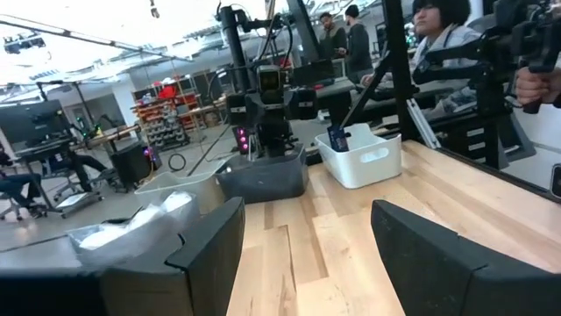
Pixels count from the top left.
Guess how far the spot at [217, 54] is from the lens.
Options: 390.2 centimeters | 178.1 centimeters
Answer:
390.2 centimeters
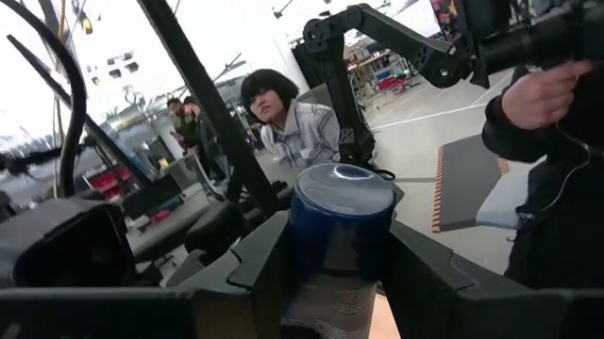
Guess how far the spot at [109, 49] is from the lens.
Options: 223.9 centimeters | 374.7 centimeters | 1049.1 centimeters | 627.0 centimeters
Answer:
374.7 centimeters
